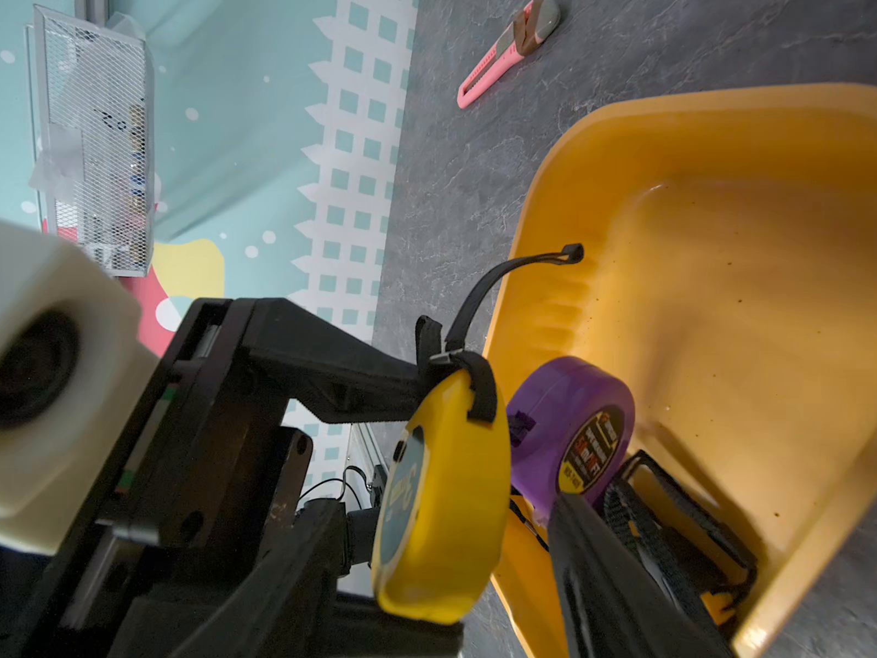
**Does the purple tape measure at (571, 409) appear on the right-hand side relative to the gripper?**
Yes.

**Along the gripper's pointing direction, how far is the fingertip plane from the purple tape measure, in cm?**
About 6.5 centimetres.

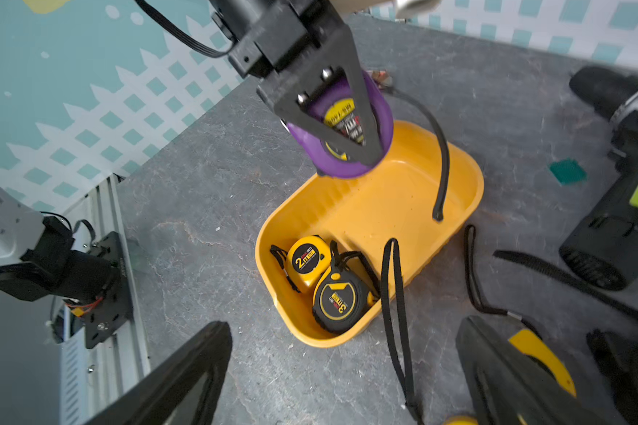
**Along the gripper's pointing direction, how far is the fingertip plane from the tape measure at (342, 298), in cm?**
About 12.5 centimetres.

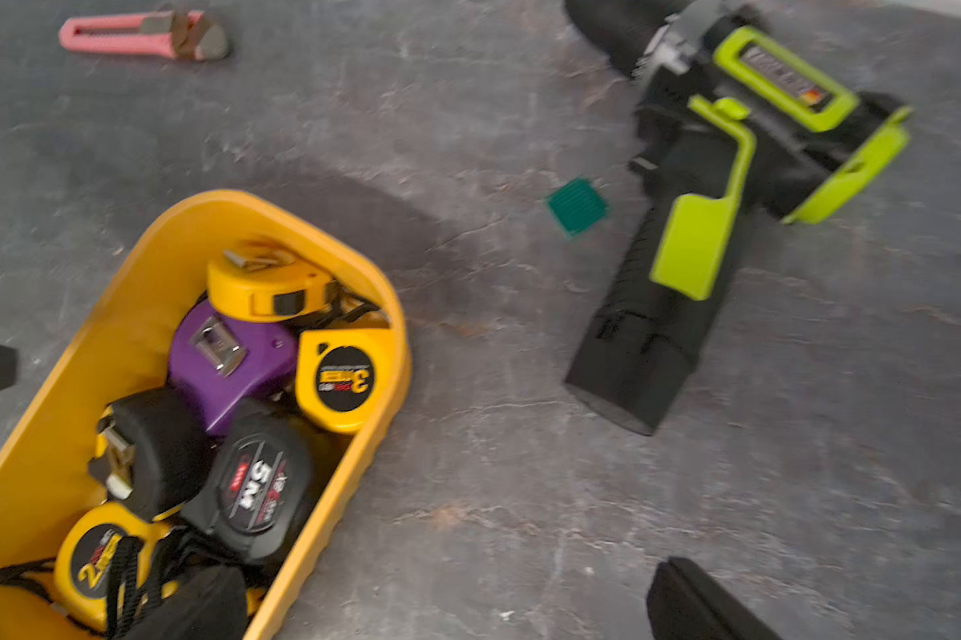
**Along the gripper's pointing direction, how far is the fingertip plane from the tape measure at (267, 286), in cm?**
About 16.8 centimetres.

